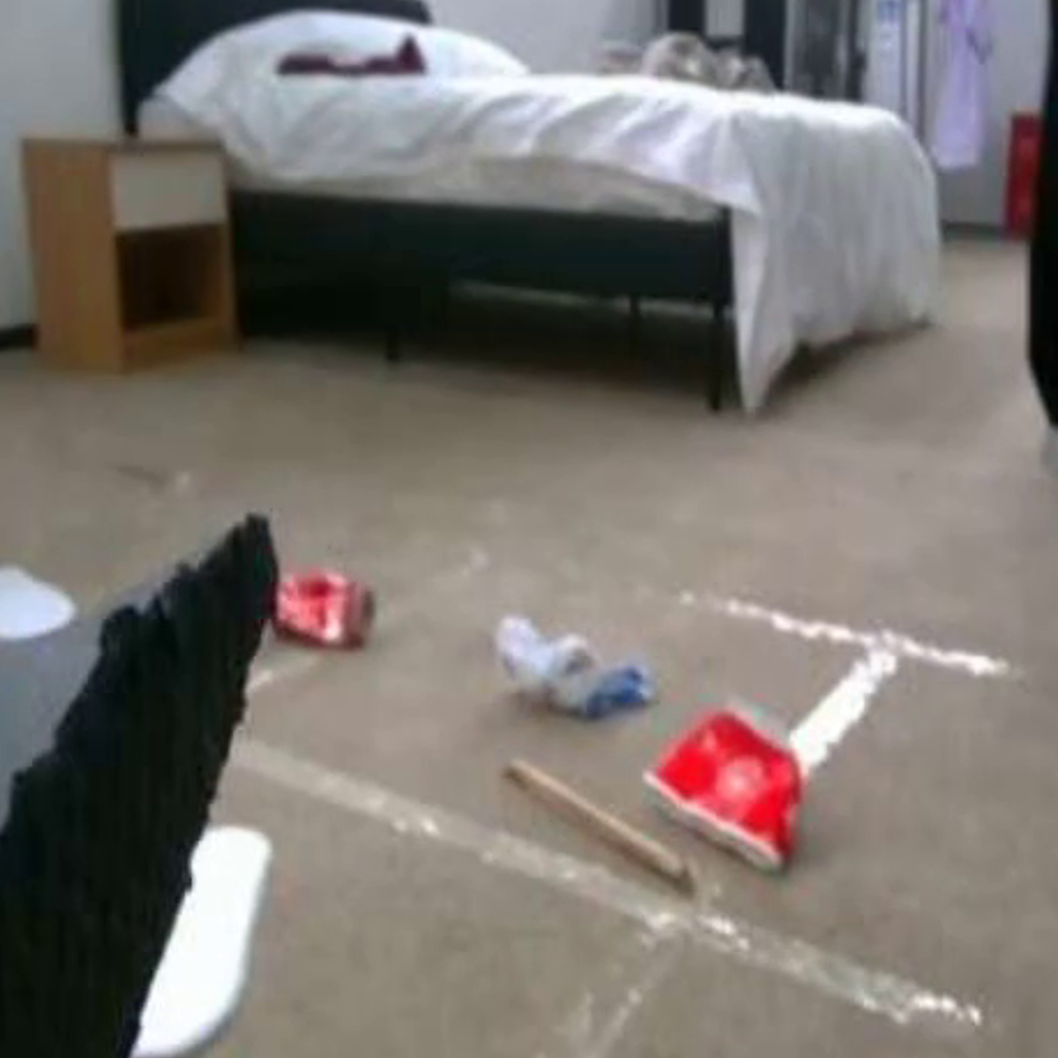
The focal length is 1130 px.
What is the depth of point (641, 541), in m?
1.83
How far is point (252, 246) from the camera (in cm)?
324.3
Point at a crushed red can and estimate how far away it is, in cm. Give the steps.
Pixel: (731, 779)
Edges: (677, 743), (796, 816)
Size in pixels = √((796 − 677)² + (816 − 743)²) = 140 px
Real size ≈ 14.3 cm
Depth = focal length × real size / size in pixels = 1130 × 14.3 / 140 = 115.4 cm
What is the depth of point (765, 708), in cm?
131.4
